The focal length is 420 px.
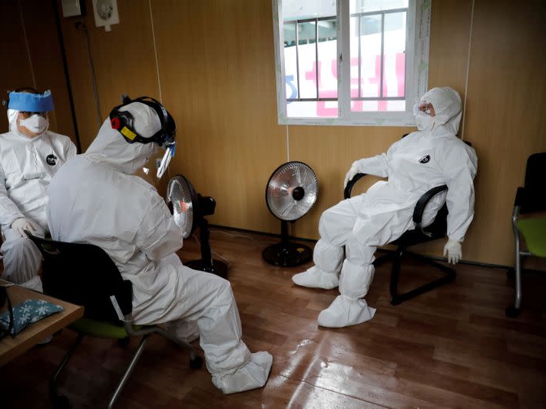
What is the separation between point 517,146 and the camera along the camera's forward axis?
2.80 meters

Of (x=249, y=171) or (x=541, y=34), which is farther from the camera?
(x=249, y=171)

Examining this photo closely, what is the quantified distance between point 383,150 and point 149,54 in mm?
2430

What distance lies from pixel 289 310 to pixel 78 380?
125 cm

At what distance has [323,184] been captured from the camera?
351 cm

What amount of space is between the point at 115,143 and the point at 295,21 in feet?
7.37

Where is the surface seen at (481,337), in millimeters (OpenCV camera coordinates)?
(1131, 723, 2323)

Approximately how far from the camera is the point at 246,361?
204cm

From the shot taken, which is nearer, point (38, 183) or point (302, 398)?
point (302, 398)

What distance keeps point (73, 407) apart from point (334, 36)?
3.01 meters

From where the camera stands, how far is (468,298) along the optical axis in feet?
8.87

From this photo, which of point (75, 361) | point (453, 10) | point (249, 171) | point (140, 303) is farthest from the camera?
point (249, 171)

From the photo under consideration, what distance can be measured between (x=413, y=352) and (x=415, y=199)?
0.91 m

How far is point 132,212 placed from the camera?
64.3 inches

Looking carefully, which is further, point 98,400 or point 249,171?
point 249,171

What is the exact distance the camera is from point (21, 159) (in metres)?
2.56

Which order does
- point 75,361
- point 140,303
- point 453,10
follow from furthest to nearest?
point 453,10
point 75,361
point 140,303

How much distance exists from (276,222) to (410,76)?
65.0 inches

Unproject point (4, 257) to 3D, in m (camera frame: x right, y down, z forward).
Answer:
(-1.55, 0.31, 2.38)

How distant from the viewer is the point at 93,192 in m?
1.62

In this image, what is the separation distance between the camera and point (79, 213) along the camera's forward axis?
1.62 metres

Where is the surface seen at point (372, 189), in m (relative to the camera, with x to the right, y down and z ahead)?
(0.67, -0.10, 2.87)

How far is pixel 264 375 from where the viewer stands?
2.04 metres
